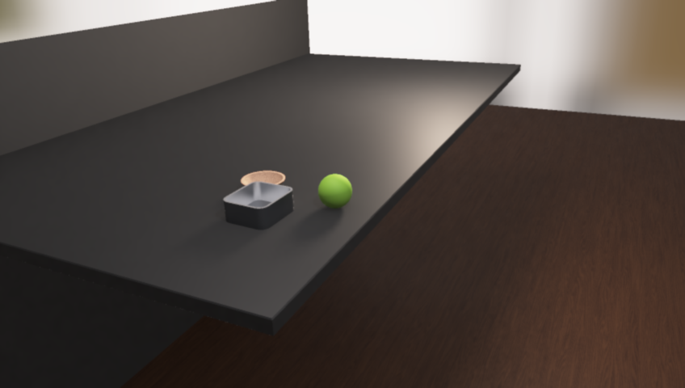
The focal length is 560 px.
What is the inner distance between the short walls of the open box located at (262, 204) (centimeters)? Approximately 10.2 cm
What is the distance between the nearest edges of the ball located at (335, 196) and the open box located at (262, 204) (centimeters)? Approximately 4.9 cm
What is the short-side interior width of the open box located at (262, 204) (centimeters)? Approximately 9.1 cm
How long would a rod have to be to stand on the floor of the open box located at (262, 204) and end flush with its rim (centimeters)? Approximately 3.9 cm
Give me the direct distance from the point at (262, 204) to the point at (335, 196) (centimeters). Approximately 15.8 cm
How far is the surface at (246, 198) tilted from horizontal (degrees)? Approximately 90 degrees
